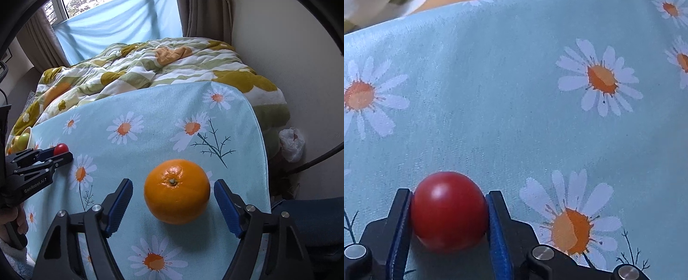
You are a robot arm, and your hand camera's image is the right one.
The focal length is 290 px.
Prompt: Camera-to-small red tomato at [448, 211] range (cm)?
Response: 10.1 cm.

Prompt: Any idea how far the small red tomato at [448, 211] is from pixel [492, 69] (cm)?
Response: 9.3 cm.

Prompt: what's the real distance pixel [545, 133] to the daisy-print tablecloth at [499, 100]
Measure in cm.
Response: 3.1 cm.

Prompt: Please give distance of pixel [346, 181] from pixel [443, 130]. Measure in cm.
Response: 5.5 cm.

